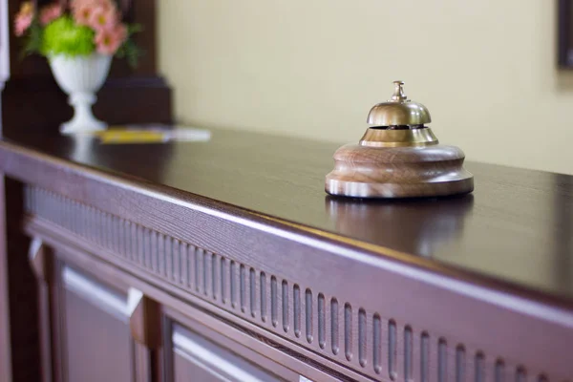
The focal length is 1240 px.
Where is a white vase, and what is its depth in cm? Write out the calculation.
Location: (81, 88)
Edge pixels: (79, 56), (83, 132)
Span in the image = sqrt((83 - 79)^2 + (132 - 56)^2) = 76 px
Physical span: about 13.9 cm
Distance = focal length * physical span / span in the image = 1240 * 13.9 / 76 = 226.8 cm
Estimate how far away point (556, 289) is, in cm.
110.1
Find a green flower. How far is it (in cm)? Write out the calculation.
Location: (67, 38)
Edge pixels: (43, 36), (93, 40)
Span in the image = sqrt((93 - 43)^2 + (40 - 36)^2) = 50 px
Physical span: about 9.0 cm
Distance = focal length * physical span / span in the image = 1240 * 9.0 / 50 = 223.2 cm
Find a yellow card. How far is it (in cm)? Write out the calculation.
Location: (131, 137)
Edge pixels: (96, 135), (168, 137)
Span in the image = sqrt((168 - 96)^2 + (137 - 135)^2) = 72 px
Physical span: about 12.1 cm
Distance = focal length * physical span / span in the image = 1240 * 12.1 / 72 = 208.4 cm
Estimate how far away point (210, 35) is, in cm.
229.2
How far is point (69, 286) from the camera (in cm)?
196.2
